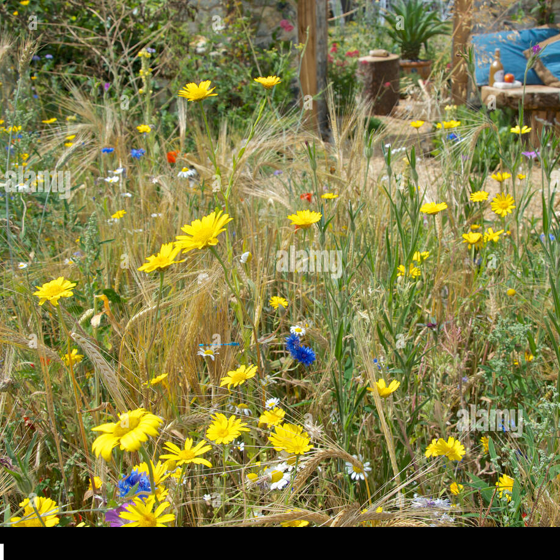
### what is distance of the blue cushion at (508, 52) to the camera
3.68 m

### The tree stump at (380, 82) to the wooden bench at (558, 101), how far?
1.24 m

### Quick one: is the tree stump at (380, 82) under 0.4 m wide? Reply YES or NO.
YES

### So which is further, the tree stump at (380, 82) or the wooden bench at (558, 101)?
the tree stump

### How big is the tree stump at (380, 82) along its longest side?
0.33 m

